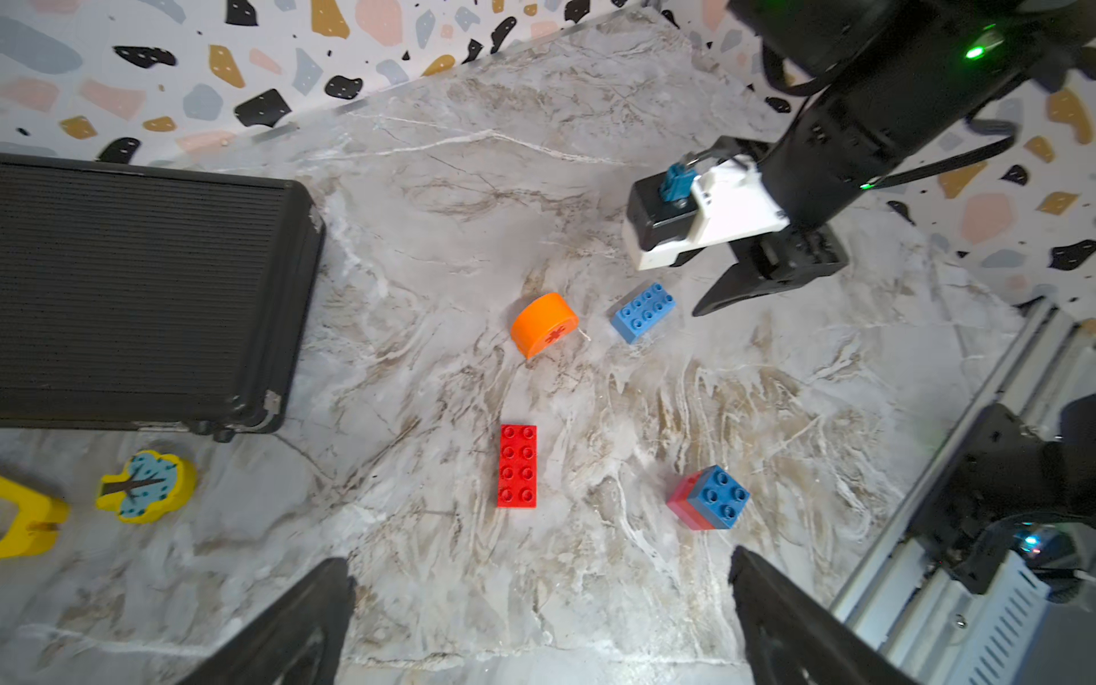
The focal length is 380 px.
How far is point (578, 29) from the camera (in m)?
0.626
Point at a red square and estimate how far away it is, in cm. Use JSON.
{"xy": [519, 436], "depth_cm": 33.2}
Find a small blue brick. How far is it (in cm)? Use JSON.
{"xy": [641, 312], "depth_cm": 39.6}
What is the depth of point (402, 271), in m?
0.403
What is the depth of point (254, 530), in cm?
29.8
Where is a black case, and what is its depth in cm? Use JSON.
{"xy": [157, 267], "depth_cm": 30.2}
